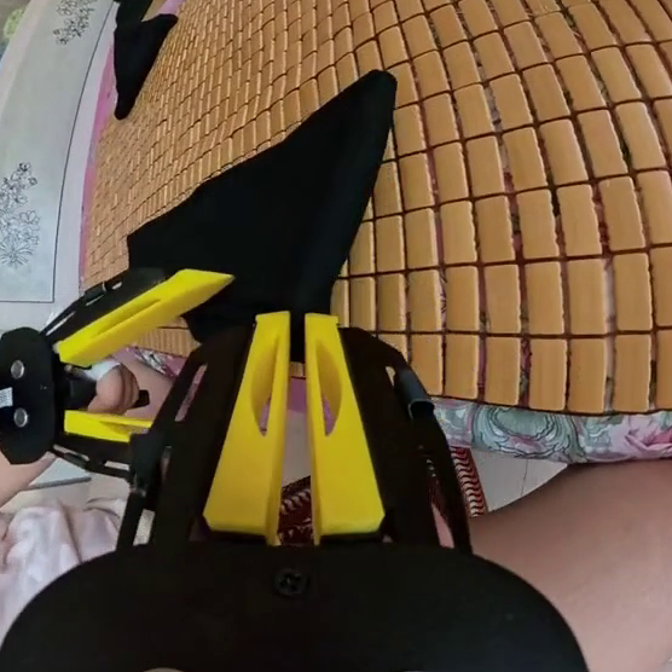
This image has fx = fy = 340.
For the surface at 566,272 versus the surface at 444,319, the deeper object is the surface at 444,319.
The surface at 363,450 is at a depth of 74 mm.
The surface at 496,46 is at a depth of 158 mm.
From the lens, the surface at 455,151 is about 187 mm away.
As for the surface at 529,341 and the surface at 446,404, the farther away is the surface at 446,404.
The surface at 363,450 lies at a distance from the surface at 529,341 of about 140 mm.
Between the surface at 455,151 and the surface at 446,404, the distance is 158 mm.
